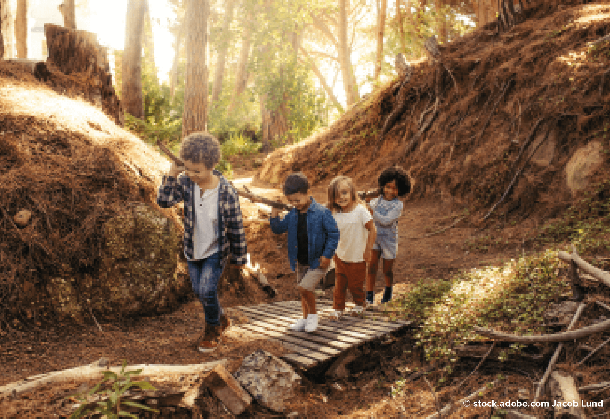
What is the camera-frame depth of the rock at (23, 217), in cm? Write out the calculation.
Edges: (13, 217), (30, 217)
True size across the view ≈ 17.8 cm
Size in pixels = 30 - 13 = 17 px
Focal length ≈ 460 px
Distance from the camera = focal length × true size / size in pixels = 460 × 17.8 / 17 = 481.6 cm
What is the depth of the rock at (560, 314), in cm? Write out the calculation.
Edges: (544, 323), (581, 303)
True size across the view ≈ 36.5 cm
Size in pixels = √((581 - 544)² + (323 - 303)²) = 42 px
Distance from the camera = focal length × true size / size in pixels = 460 × 36.5 / 42 = 399.8 cm
